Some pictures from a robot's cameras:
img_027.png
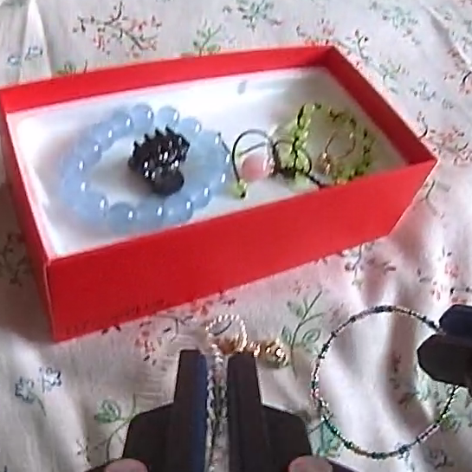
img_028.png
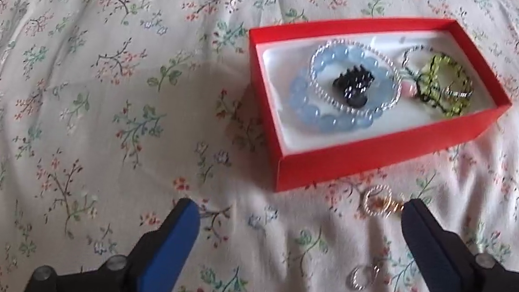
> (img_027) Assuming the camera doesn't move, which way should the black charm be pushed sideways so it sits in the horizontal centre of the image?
right
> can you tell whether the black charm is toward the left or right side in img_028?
right
